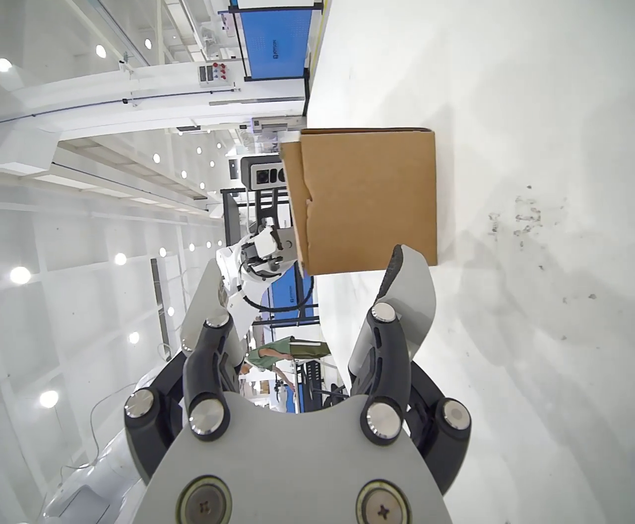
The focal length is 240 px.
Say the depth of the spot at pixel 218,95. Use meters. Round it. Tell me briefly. Estimated at 2.8 metres.
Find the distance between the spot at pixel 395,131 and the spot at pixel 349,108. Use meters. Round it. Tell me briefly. 0.2 metres
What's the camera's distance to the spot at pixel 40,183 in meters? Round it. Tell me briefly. Depth: 3.0 metres.
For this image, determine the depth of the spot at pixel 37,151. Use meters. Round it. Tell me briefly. That's 2.6 metres.
